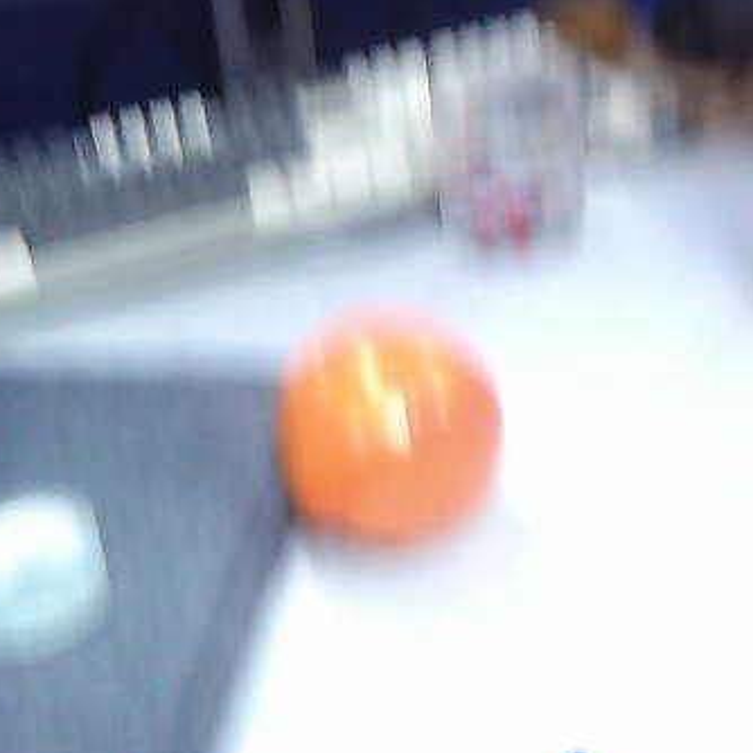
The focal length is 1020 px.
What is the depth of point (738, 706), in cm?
27.3
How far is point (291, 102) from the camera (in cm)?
63.5
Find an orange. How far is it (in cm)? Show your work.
Position in the image: (391, 431)
Edge pixels: (390, 319), (390, 542)
Size in pixels = 542 - 319 = 223 px
Real size ≈ 7.2 cm
Depth = focal length × real size / size in pixels = 1020 × 7.2 / 223 = 32.9 cm
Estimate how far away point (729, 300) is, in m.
0.455
